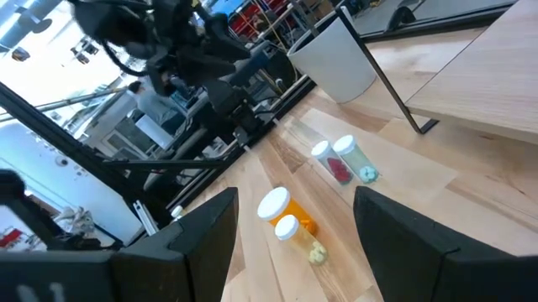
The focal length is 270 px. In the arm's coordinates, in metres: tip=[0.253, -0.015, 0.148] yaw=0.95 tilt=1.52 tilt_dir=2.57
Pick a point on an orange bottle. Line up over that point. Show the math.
Orange bottle: pixel (279, 205)
Where the gripper would land: below the picture
Offset right in the picture: about -0.079 m
Offset up in the picture: about 0.156 m
Picture right, in the arm's axes = (cos(yaw), sin(yaw)) = (cos(0.95), sin(0.95)) = (0.582, 0.813)
Picture up, in the arm's axes = (-sin(yaw), cos(yaw)) = (-0.813, 0.582)
Move = offset right * picture right + offset up * picture up = -0.079 * (0.582, 0.813) + 0.156 * (-0.813, 0.582) = (-0.173, 0.027) m
Target = tip + move = (0.253, -0.015) + (-0.173, 0.027) = (0.080, 0.012) m
Length of the move = sqrt((-0.173)^2 + 0.027^2) = 0.175 m
Already lined up (within 0.02 m)? 0.175 >= 0.02, so no
